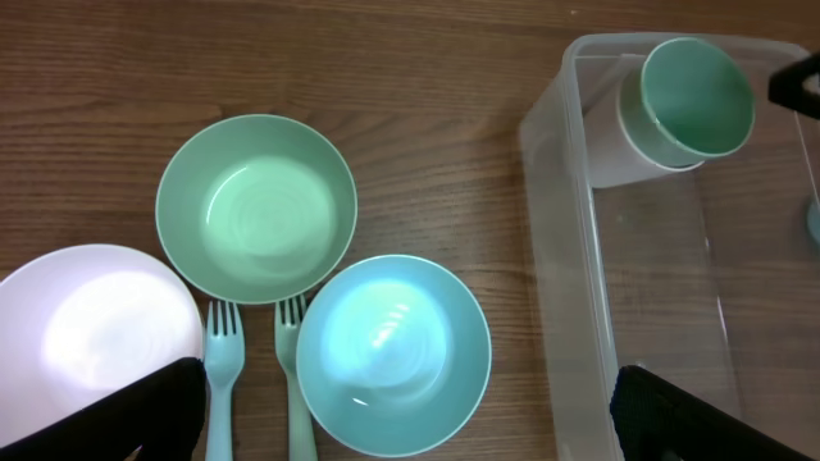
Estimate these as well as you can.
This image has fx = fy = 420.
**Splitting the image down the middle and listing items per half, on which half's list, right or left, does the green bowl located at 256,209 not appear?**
right

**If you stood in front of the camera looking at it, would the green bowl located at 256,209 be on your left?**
no

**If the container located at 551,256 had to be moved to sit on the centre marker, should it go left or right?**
left

